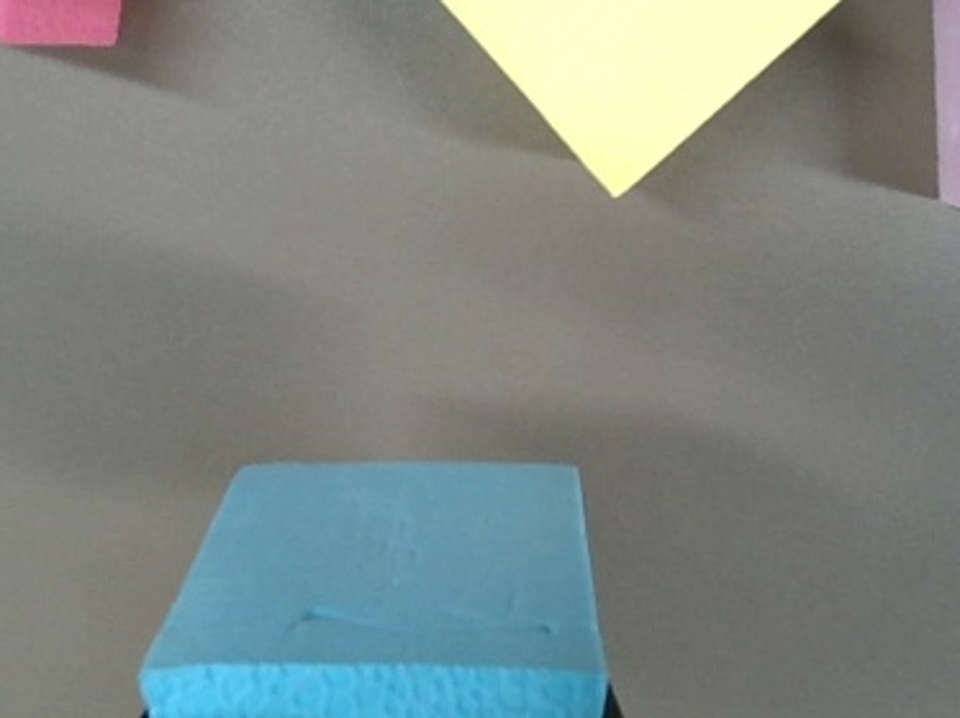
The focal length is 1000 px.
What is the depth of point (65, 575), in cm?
30.0
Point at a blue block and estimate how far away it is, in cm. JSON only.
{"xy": [376, 678], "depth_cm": 12.3}
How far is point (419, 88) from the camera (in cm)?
25.4
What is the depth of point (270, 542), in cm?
15.1
